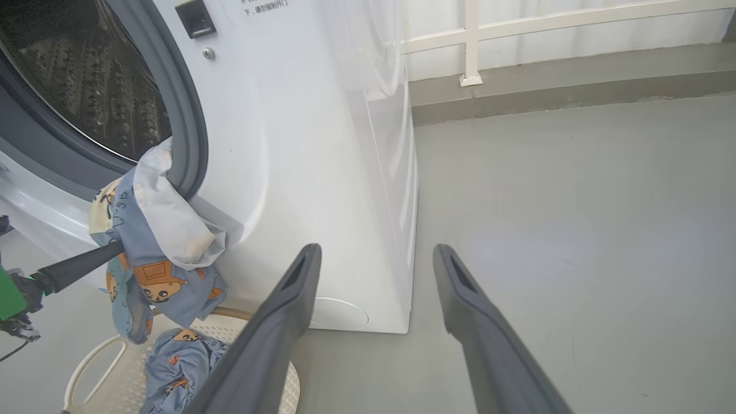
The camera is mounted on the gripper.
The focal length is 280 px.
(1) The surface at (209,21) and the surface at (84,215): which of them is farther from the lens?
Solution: The surface at (84,215)
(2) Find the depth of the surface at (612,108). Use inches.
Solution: 31.1 inches
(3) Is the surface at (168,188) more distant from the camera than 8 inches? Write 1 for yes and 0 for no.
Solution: 1
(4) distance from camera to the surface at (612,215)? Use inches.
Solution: 20.9 inches
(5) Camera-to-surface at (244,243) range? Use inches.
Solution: 12.7 inches
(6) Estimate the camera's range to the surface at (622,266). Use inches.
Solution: 17.8 inches
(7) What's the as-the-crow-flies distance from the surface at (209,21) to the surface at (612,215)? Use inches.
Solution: 27.2 inches
